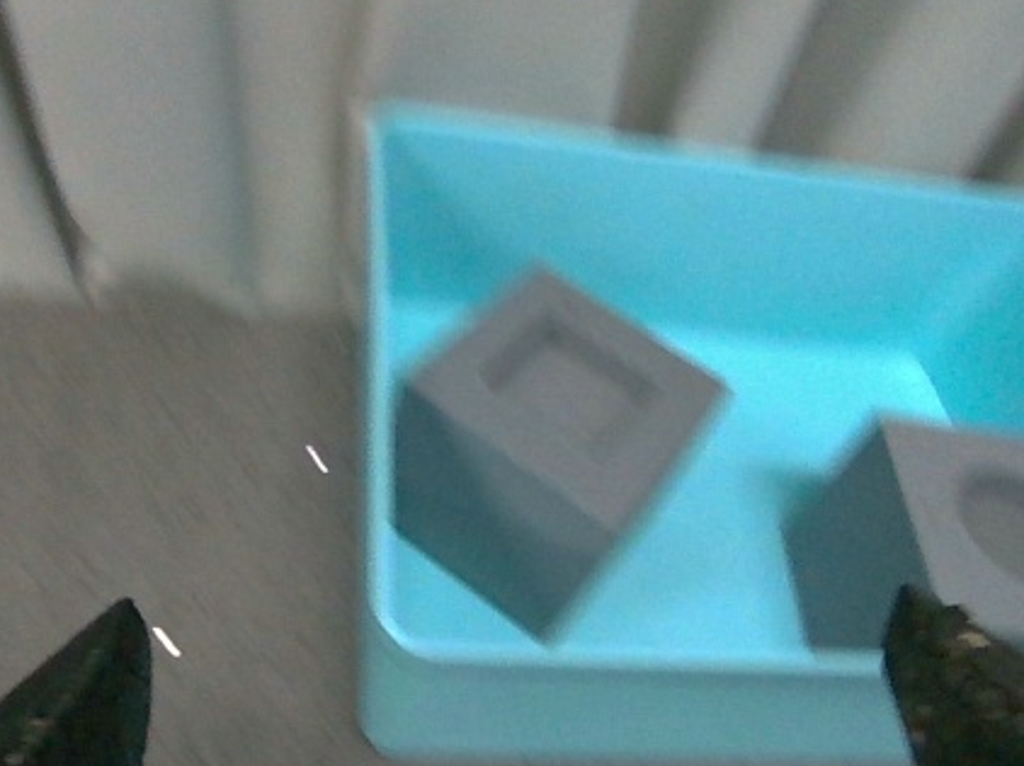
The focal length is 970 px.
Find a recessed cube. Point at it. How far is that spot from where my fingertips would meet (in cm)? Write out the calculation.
Where the fingertips would meet: at (511, 626), depth ≈ 10.2 cm
Recessed cube: at (547, 425), depth ≈ 32.8 cm
Forward = object depth - fingertip depth = 32.8 - 10.2 = 22.6 cm
Right of the fingertips ≈ 3.5 cm
Down from the fingertips ≈ -2.7 cm
Total distance = √(forward² + right² + down²) = √(22.6² + 3.5² + (-2.7)²) = 23.0 cm
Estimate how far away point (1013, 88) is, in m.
0.43
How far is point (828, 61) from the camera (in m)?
0.41
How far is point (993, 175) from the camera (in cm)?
47.7
